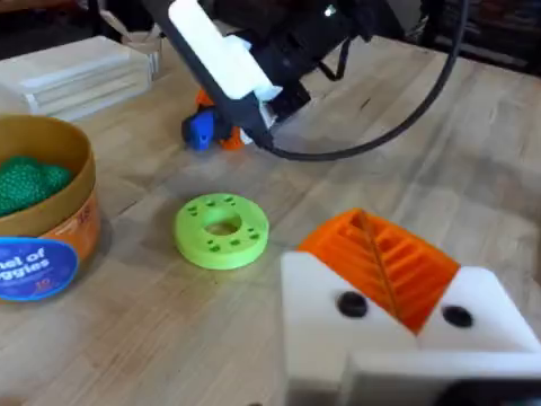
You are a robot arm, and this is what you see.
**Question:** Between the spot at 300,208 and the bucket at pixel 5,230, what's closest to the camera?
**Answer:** The bucket at pixel 5,230.

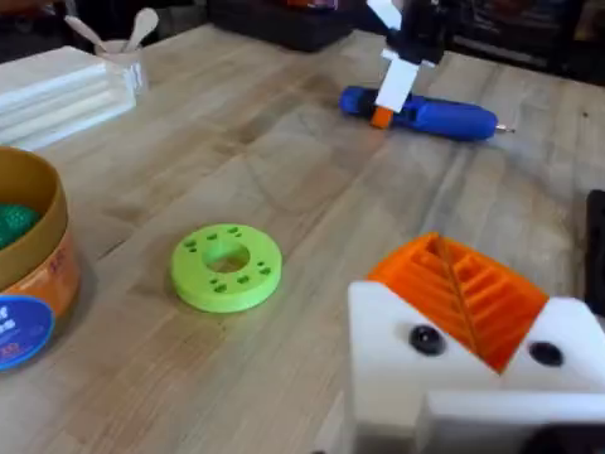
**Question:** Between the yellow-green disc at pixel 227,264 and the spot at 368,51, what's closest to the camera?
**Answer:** The yellow-green disc at pixel 227,264.

